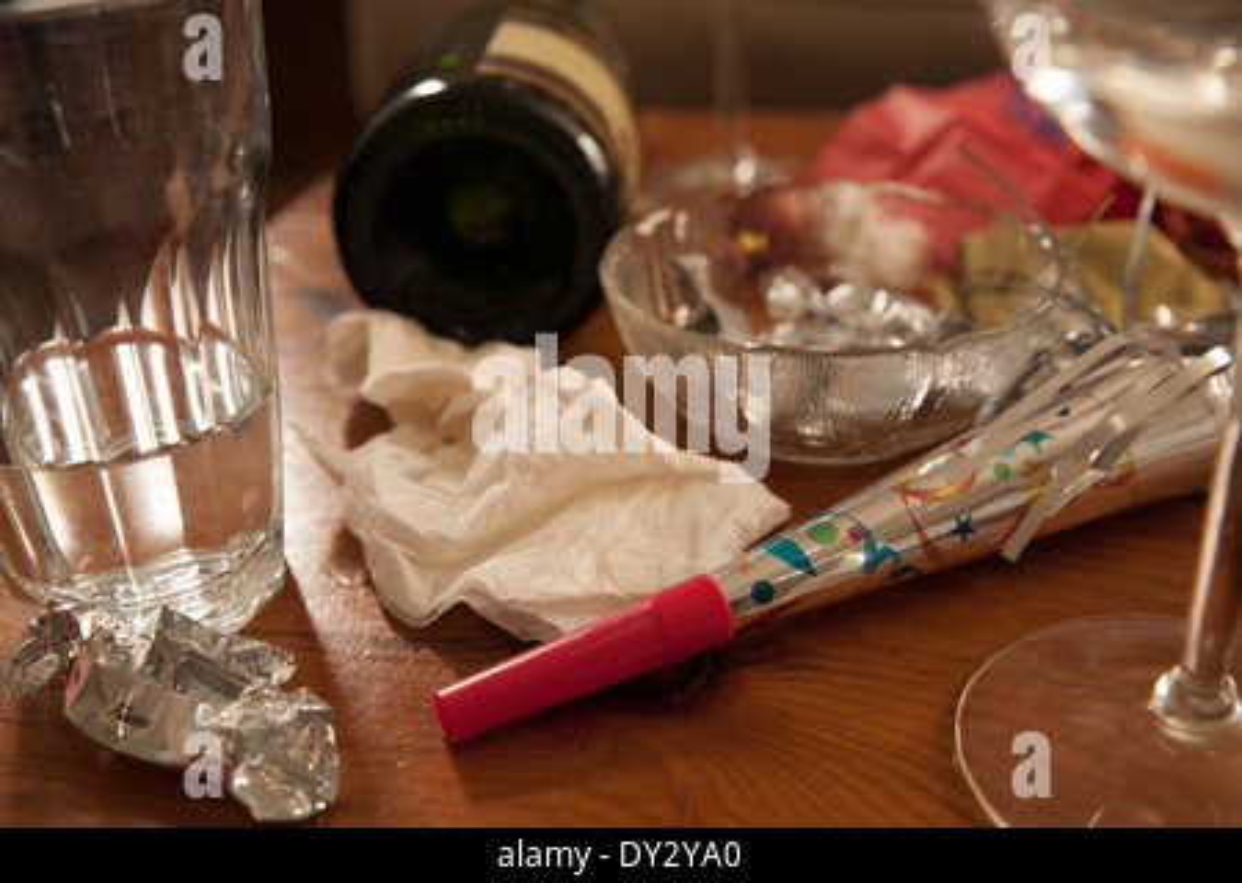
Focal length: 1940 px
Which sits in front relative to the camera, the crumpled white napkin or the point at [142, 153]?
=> the point at [142, 153]
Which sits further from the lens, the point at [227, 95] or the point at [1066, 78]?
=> the point at [227, 95]
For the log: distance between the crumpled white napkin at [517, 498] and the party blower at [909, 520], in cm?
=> 8.0 cm
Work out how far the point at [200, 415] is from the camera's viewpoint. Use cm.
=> 38.0 cm
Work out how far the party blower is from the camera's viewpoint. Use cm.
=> 38.6 cm
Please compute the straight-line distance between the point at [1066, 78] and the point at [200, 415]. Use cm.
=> 17.8 cm
